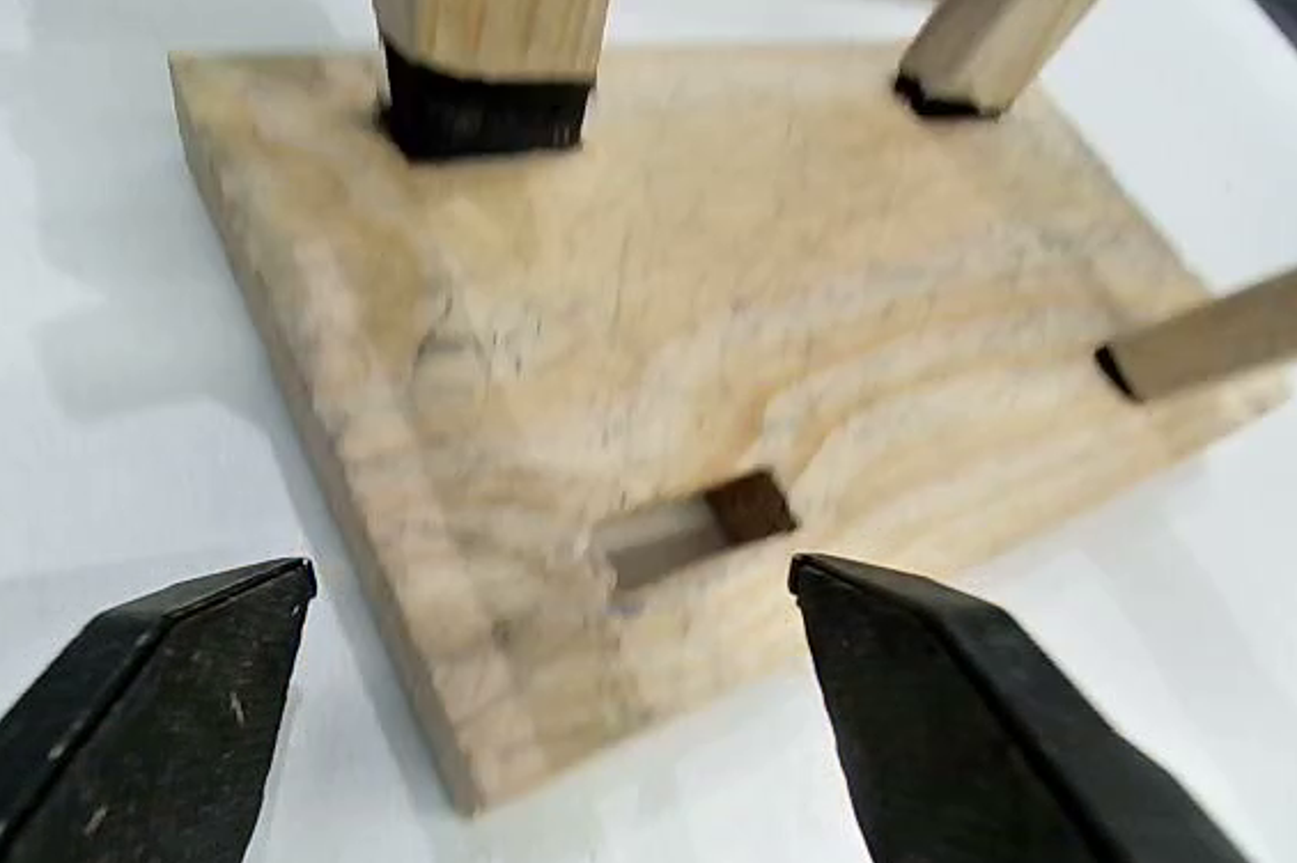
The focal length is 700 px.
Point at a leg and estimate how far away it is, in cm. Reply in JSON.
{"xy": [1240, 331], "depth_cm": 14.9}
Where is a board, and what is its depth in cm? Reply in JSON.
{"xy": [765, 324], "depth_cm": 14.7}
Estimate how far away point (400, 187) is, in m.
0.14
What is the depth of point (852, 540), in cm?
13.1
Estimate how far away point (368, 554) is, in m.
0.11
